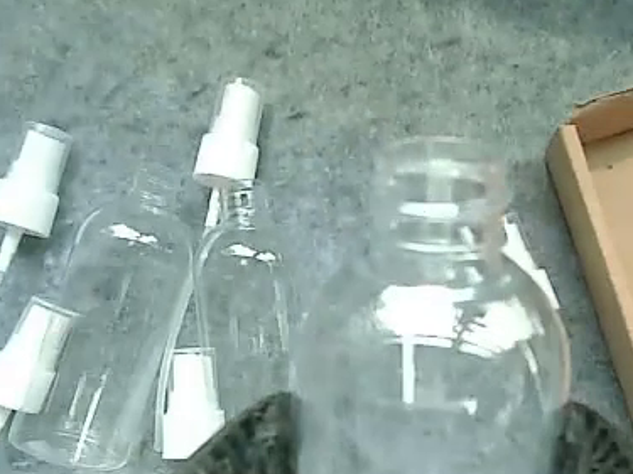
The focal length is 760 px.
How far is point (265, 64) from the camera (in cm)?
30.9
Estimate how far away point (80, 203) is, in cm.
30.4
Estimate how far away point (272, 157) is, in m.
0.306
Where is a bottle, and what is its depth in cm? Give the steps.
Pixel: (448, 439)
Edge pixels: (301, 411), (554, 411)
Apparent size = 554 - 301 = 253 px
Actual size ≈ 4.0 cm
Depth = focal length · actual size / apparent size = 760 · 4.0 / 253 = 12.0 cm
